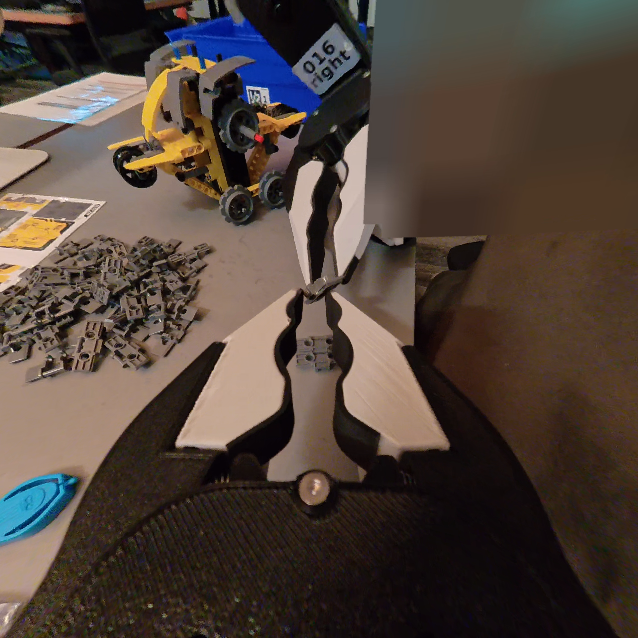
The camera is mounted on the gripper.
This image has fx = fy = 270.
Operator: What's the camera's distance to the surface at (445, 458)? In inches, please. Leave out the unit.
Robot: 2.4
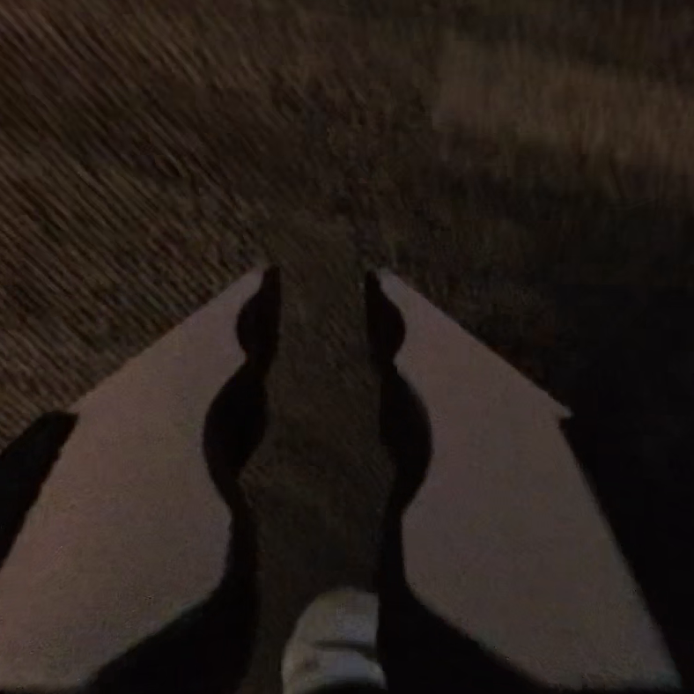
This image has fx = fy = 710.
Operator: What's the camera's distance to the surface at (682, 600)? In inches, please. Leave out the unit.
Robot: 2.8
